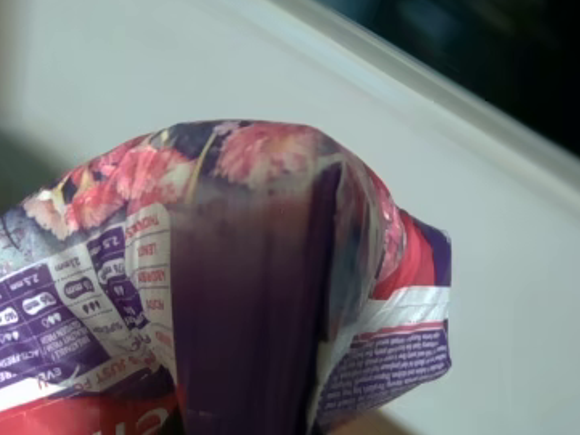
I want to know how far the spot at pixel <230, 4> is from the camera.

47.4 cm

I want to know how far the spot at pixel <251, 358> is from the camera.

7.6 cm

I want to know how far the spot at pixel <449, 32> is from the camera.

48.3 cm

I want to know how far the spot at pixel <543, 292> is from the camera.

51.7 cm

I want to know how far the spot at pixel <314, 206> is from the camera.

8.1 cm

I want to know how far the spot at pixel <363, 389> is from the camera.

10.8 cm

